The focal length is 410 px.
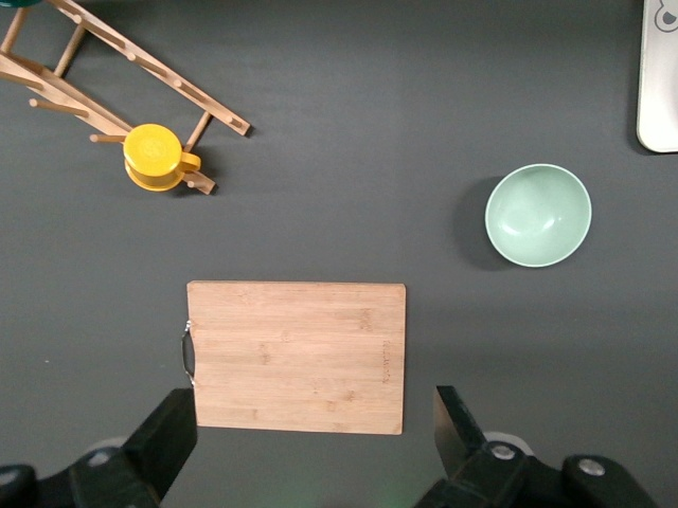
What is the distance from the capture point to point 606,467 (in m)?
0.096

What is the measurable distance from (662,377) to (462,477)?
69.8 centimetres

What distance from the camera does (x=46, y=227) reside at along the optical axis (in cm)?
64.1

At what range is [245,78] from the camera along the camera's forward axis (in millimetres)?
586

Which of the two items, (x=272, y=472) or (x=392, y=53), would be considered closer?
(x=392, y=53)

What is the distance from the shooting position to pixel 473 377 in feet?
2.065

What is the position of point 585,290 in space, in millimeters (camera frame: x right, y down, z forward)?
(356, 47, 598)

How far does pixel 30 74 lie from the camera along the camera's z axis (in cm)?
53.1

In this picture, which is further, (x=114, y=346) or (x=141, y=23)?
(x=114, y=346)

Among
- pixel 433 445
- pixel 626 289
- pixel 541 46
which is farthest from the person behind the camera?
pixel 433 445

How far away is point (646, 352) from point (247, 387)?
608 mm

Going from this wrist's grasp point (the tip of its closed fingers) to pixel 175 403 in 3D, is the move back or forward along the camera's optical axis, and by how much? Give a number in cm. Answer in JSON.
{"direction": "back", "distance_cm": 2.8}

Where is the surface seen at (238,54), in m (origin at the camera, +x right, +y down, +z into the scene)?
(-0.147, -0.291, 0.581)

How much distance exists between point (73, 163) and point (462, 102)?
585 millimetres

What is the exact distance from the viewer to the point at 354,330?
2.024ft

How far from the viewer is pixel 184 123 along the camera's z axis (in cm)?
60.0

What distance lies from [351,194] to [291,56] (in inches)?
8.28

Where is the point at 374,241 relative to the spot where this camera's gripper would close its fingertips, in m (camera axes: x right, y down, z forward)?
(0.058, -0.087, 0.444)

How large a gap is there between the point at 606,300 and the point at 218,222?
0.586 m

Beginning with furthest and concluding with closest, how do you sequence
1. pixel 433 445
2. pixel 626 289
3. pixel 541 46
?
1. pixel 433 445
2. pixel 626 289
3. pixel 541 46

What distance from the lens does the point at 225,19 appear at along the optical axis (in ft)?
1.887

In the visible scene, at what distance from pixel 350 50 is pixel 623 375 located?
0.625 metres

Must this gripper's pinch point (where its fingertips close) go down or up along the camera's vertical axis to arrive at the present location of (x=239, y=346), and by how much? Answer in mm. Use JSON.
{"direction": "down", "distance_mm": 74}

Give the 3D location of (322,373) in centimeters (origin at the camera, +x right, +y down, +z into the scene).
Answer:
(-3.0, 17.7, 63.2)

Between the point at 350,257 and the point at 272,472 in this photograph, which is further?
the point at 272,472

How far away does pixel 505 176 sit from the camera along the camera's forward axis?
580 millimetres

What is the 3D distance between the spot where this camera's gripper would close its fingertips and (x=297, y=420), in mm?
525
